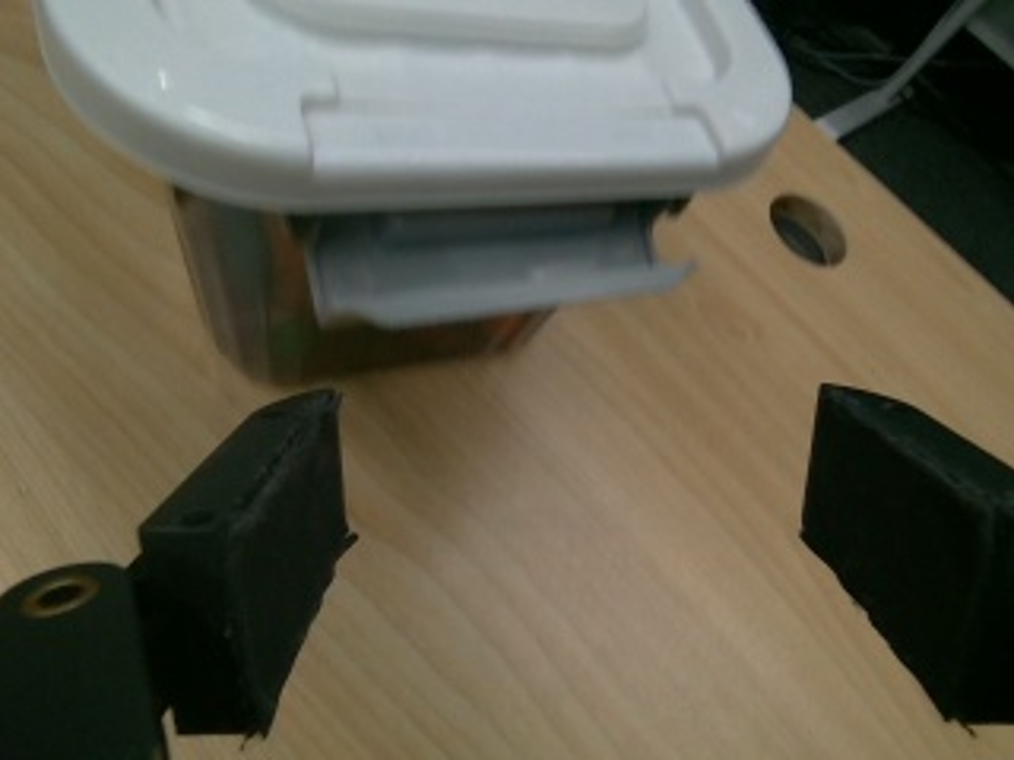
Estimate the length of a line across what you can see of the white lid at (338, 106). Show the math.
True size: about 15.7 cm
Endpoints: (74, 106), (787, 106)
Size in the image = 787 - 74 = 713 px
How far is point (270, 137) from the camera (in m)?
0.12
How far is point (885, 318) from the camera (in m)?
0.36
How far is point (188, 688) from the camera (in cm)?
6.5
